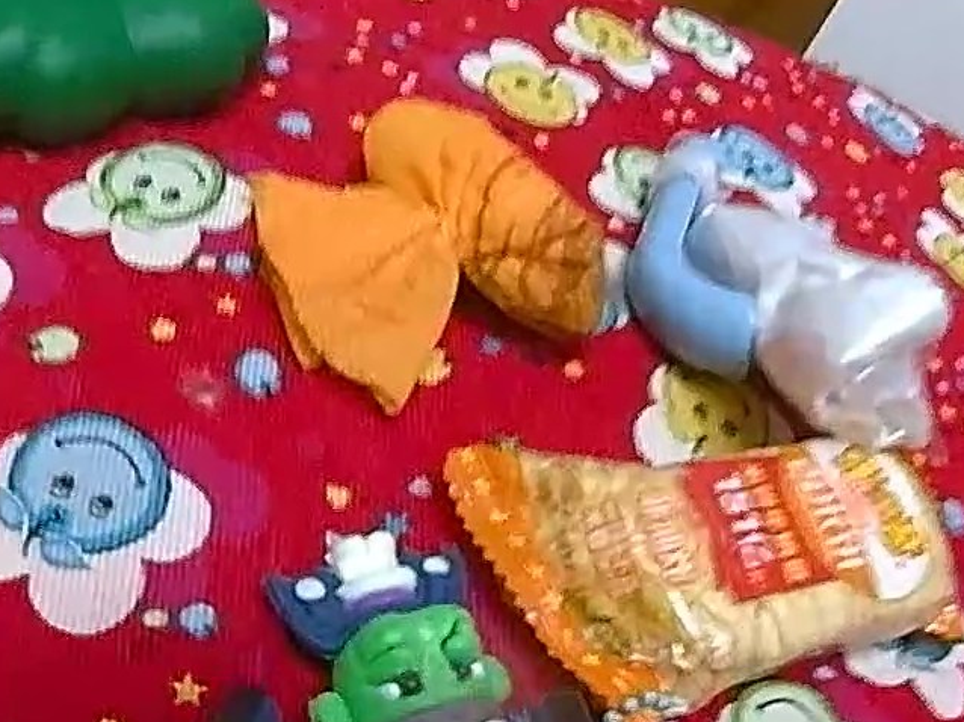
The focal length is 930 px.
Operator: Would the orange snack bag at (710,570) get closer to the centre if the camera's view shifted left?
Robot: No.
Operator: Which way should the white-and-blue crumpled bag at (809,304) slide to reach the nearer side edge of the photo, left or right?
Robot: Right.
Operator: For a grab at the centre of this view, which way would the grab be too far relative to the orange snack bag at (710,570), left or right?
Robot: Left.
